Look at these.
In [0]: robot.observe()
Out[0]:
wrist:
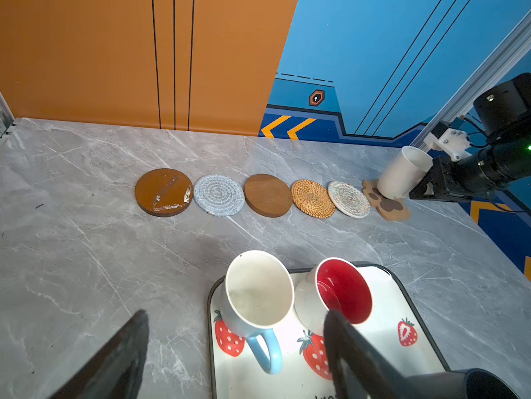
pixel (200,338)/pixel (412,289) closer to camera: pixel (200,338)
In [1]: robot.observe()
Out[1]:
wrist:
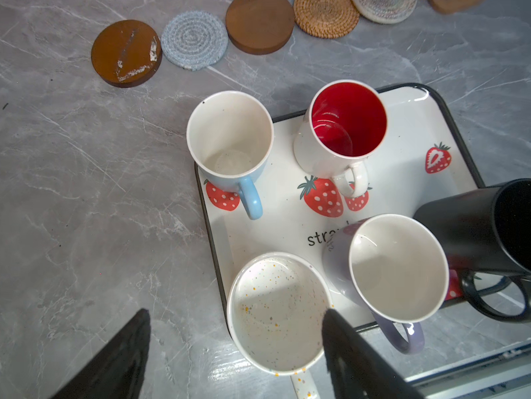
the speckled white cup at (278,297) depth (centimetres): 27.4
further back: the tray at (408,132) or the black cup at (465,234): tray
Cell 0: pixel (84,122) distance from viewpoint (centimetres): 49.4
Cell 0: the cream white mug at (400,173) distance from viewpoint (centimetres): 53.5
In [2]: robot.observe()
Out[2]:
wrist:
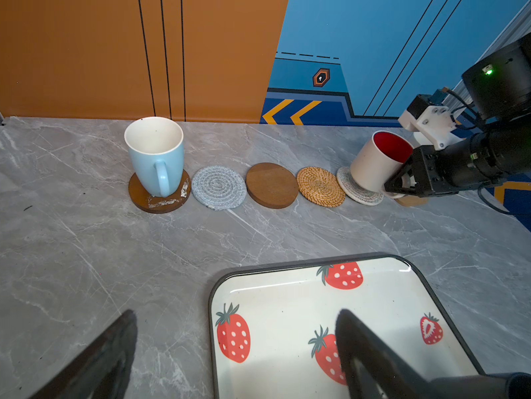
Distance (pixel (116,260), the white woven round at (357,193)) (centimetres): 46.7
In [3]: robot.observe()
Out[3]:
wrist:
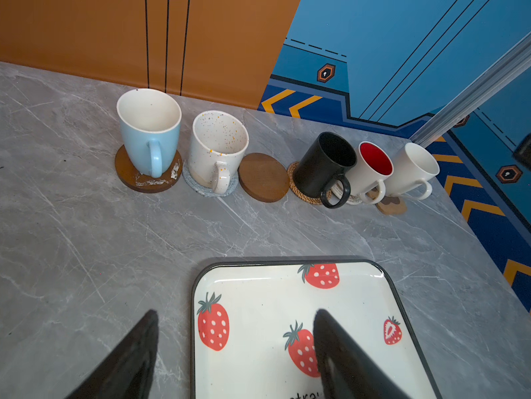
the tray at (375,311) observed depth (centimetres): 40.4
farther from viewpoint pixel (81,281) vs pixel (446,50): pixel (446,50)
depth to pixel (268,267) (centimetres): 35.5
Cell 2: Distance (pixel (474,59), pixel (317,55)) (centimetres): 46.1
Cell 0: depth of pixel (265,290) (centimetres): 31.9
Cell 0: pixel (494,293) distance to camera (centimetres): 52.9
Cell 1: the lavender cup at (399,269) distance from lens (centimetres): 26.8
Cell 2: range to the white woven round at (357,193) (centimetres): 50.5
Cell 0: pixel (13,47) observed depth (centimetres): 36.2
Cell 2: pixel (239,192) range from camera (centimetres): 43.0
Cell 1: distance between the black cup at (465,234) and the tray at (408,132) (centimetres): 15.4
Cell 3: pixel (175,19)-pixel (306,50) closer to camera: pixel (175,19)
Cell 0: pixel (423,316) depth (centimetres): 44.1
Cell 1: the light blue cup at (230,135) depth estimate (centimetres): 27.5
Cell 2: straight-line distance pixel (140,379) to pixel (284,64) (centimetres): 59.4
